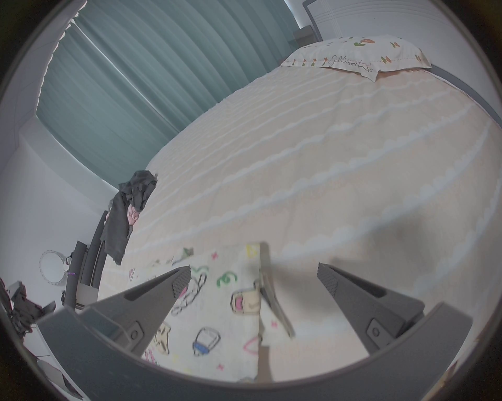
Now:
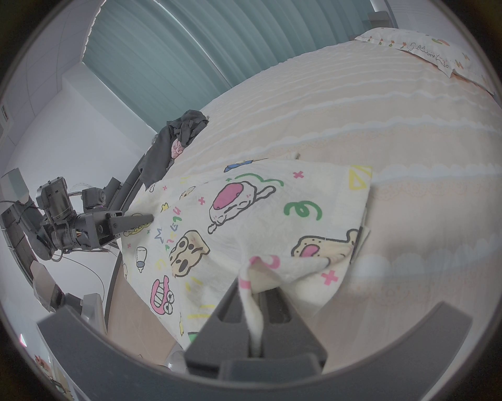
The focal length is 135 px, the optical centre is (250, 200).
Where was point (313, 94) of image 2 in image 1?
[234, 156]
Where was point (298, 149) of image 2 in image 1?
[220, 231]
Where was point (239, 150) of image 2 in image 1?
[180, 228]
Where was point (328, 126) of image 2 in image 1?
[242, 202]
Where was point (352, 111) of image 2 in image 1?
[262, 179]
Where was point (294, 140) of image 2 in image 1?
[217, 221]
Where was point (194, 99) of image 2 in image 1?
[143, 148]
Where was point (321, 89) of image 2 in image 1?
[241, 148]
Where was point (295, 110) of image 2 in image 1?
[219, 181]
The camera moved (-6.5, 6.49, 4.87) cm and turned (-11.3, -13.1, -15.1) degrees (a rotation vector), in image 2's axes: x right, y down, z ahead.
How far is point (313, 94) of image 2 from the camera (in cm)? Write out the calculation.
Match in image 1: (234, 156)
Lens distortion: too large to triangulate
Depth ≈ 21.4 cm
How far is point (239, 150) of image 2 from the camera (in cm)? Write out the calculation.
Match in image 1: (180, 228)
Lens distortion: too large to triangulate
Depth ≈ 24.0 cm
